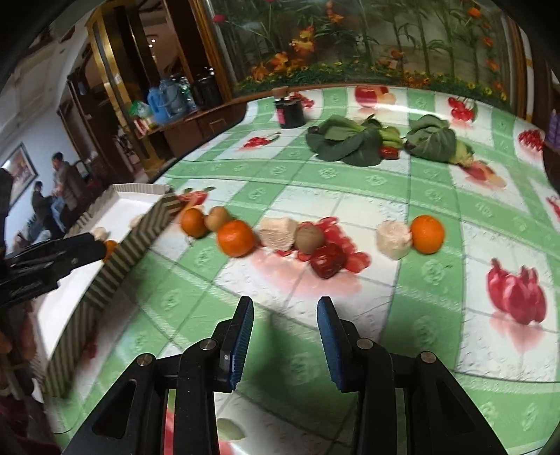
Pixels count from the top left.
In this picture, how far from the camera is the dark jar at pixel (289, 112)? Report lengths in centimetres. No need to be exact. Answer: I'd estimate 37 centimetres.
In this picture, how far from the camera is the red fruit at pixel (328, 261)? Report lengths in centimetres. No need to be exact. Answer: I'd estimate 15 centimetres.
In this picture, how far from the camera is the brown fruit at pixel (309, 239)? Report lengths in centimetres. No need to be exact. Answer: I'd estimate 16 centimetres.
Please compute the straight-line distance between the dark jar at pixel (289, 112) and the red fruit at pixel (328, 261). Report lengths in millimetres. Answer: About 358 millimetres apart.
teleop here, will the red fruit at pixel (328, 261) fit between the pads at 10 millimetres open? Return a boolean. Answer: False
